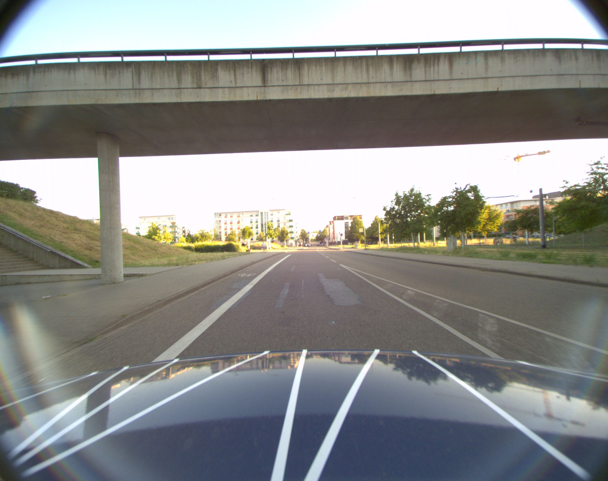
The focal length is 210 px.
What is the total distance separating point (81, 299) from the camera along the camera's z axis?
622 centimetres

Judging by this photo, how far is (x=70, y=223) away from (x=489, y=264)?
3195 cm

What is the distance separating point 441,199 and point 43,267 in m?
28.0

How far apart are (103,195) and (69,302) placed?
12.7 feet

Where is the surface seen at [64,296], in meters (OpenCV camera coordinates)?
(-7.72, 1.69, 6.83)

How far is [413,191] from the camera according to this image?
26599 mm

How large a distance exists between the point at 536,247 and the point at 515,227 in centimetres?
758

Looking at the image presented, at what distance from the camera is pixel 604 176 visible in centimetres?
1837

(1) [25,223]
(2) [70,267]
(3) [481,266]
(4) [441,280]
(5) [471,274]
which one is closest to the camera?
(4) [441,280]

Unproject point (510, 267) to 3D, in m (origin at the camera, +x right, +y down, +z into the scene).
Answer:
(10.41, 1.22, 10.85)

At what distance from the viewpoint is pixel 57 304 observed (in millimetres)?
5794

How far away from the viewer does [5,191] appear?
1686cm

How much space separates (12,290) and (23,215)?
1186 cm

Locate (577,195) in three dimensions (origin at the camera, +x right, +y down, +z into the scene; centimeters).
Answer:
(2687, -461, 2108)

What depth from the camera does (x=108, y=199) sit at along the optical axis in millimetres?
7775

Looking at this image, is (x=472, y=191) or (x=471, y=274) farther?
(x=472, y=191)

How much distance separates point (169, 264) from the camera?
14.8 m

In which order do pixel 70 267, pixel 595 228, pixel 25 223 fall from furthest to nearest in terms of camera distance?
pixel 595 228
pixel 25 223
pixel 70 267

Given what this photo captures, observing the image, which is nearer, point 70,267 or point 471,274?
point 471,274

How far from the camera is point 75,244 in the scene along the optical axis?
594 inches

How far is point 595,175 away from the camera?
20.1 metres

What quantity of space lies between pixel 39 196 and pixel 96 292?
2147cm
